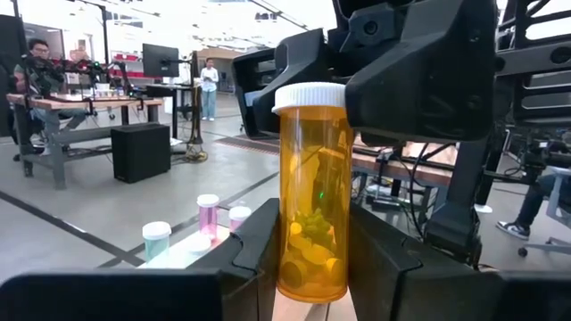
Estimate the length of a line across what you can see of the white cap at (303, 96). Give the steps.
Physical size ≈ 2.1 cm
Edges: (275, 99), (343, 93)
Size in pixels = √((343 - 275)² + (99 - 93)²) = 68 px
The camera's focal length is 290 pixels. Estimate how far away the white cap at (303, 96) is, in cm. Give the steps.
Distance = focal length · physical size / size in pixels = 290 · 2.1 / 68 = 9.0 cm
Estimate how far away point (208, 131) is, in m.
5.513
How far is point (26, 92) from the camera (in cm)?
275.0
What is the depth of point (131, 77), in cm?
367.6
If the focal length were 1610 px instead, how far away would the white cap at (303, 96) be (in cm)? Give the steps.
Distance = focal length · physical size / size in pixels = 1610 · 2.1 / 68 = 49.7 cm
